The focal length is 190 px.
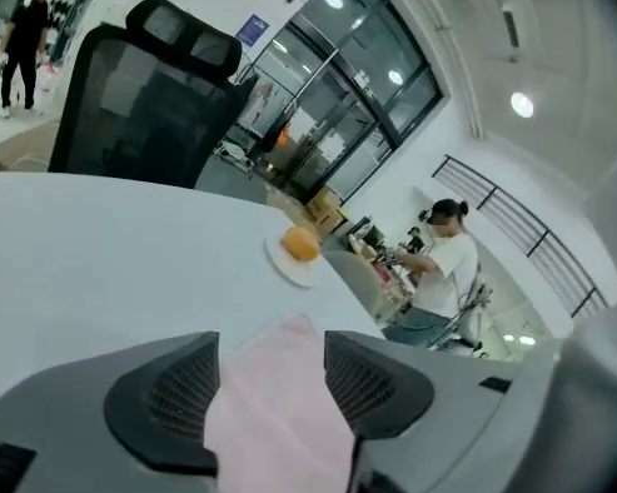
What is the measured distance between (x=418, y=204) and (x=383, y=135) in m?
2.226

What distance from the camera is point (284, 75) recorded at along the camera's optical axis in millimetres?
2591

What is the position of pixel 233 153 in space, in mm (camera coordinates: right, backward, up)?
(-1282, -2925, 1668)

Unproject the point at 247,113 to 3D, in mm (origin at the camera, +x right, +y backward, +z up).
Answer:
(-907, -2507, 2151)

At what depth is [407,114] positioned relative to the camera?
157.42 inches

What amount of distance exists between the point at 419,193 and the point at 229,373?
625.4 centimetres

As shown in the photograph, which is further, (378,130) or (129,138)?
(378,130)

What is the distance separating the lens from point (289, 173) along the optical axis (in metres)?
3.996

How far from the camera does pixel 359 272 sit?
770 millimetres

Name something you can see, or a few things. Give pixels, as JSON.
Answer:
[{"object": "person", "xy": [447, 254]}, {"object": "towel", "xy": [279, 444]}]

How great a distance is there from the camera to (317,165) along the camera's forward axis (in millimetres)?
4129

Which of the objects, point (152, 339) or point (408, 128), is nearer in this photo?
point (152, 339)

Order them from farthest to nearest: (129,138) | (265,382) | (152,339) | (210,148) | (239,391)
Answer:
(210,148)
(129,138)
(265,382)
(239,391)
(152,339)

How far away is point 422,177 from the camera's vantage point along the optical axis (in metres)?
4.944

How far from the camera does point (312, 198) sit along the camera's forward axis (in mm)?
4556

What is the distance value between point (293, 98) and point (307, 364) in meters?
3.925

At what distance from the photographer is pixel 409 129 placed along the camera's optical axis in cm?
423.6

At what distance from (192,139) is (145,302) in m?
0.564
